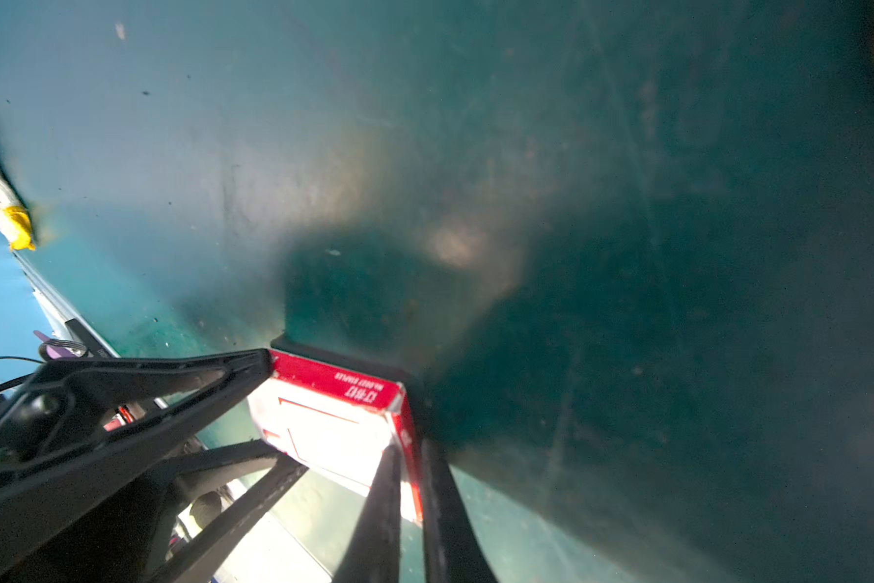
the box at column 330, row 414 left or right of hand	left
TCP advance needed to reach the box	0.8 cm
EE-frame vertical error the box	up 0.8 cm
